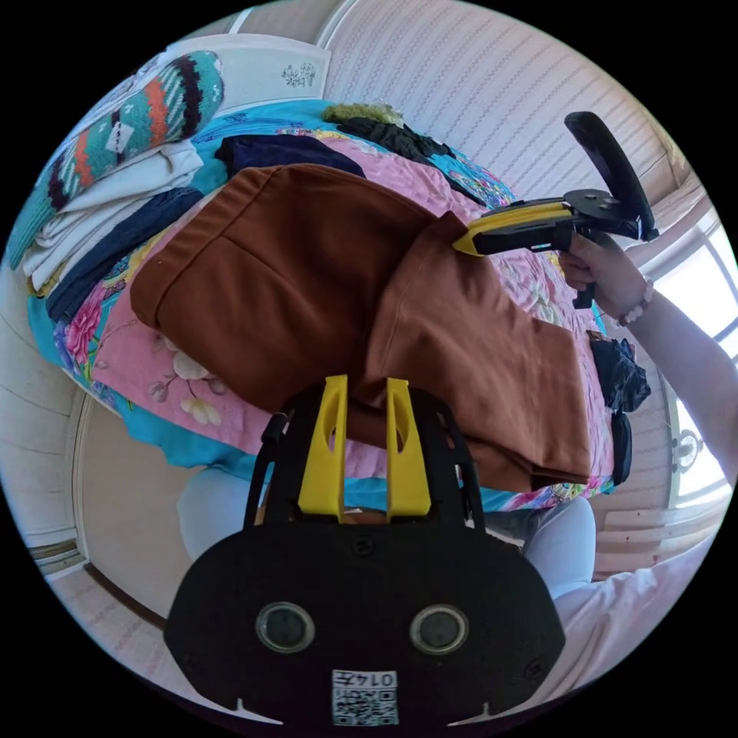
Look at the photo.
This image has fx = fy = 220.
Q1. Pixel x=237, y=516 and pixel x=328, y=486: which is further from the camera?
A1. Pixel x=237, y=516 is deeper.

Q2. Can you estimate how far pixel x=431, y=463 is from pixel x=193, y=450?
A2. About 255 millimeters apart.

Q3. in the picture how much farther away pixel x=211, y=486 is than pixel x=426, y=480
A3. Approximately 128 millimeters.

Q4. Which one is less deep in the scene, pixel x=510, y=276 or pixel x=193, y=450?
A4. Pixel x=193, y=450 is closer.

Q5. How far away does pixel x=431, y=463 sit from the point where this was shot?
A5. It's about 74 millimeters away.

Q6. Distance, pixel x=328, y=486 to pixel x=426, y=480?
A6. Looks like 34 millimeters.

